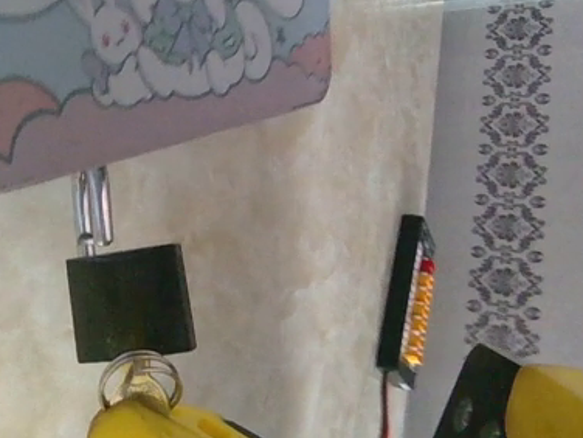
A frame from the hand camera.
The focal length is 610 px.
Question: Tell me how far into the scene the surface at x=110, y=146 sits, measured from the camera.
Answer: ~11.0 cm

Question: What's the camera's distance to the surface at x=450, y=297?
Answer: ~71.4 cm

Question: Taking depth into account, what's the distance between the surface at x=566, y=191 and the surface at x=110, y=146?
Answer: ~66.9 cm

Question: Give me the depth of the surface at x=239, y=98.
Answer: ~15.3 cm

Question: Estimate depth: the surface at x=92, y=221.
Answer: ~15.7 cm

